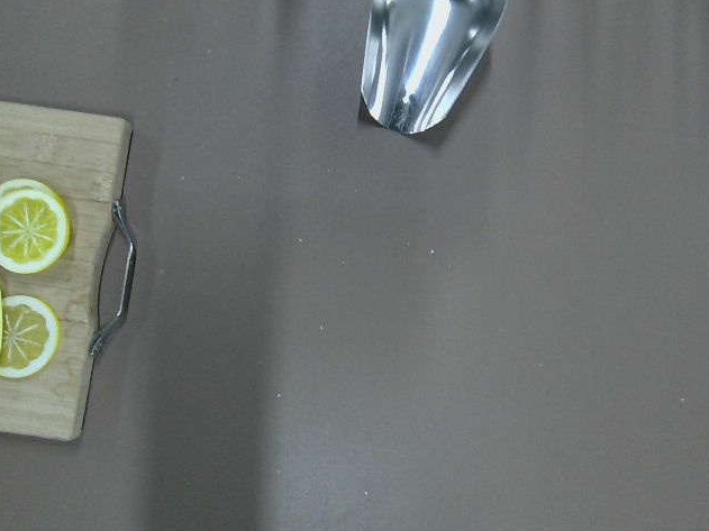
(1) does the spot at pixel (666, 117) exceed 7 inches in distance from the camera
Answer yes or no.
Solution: Yes
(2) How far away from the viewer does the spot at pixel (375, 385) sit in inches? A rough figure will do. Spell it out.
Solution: Sixteen inches
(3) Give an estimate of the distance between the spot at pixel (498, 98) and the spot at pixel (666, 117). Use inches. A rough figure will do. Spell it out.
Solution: Five inches
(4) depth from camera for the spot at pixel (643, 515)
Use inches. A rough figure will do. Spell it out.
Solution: Fifteen inches
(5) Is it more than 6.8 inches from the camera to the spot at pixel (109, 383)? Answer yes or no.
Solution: Yes
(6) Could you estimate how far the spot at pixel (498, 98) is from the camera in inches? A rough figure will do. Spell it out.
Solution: Sixteen inches
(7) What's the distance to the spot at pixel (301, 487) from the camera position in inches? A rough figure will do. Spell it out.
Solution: Fifteen inches
